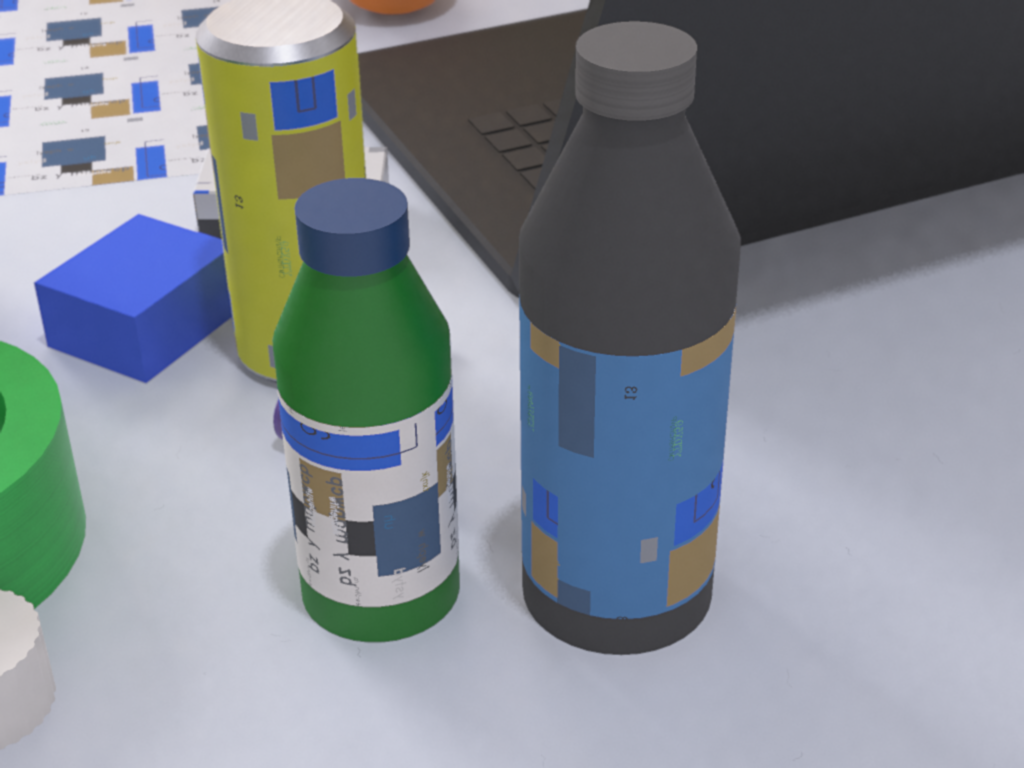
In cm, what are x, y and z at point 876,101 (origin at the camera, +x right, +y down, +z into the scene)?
(13.9, -10.8, 62.4)

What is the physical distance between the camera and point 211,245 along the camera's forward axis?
2.058 ft

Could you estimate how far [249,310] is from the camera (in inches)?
23.03

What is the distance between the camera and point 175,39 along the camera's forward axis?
0.856 metres

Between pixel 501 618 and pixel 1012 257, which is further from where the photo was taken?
pixel 1012 257

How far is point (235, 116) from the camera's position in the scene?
0.538 metres

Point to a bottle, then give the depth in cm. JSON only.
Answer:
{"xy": [367, 419], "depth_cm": 44.5}

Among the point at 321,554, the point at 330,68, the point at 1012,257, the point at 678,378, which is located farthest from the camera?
the point at 1012,257

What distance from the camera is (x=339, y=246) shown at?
0.425 meters

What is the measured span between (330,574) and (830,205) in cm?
30.3

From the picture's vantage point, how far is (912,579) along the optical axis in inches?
20.24

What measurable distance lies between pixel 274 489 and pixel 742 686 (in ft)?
0.572

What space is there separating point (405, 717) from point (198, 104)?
0.416 metres

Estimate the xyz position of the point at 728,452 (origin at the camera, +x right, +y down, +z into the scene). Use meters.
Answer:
(0.075, 0.024, 0.568)

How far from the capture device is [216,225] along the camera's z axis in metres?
0.680

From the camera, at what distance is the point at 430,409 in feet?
1.491

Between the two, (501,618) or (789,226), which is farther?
(789,226)

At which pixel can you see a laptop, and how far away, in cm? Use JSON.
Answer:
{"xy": [757, 113], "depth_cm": 59.7}

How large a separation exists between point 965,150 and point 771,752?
32.8cm
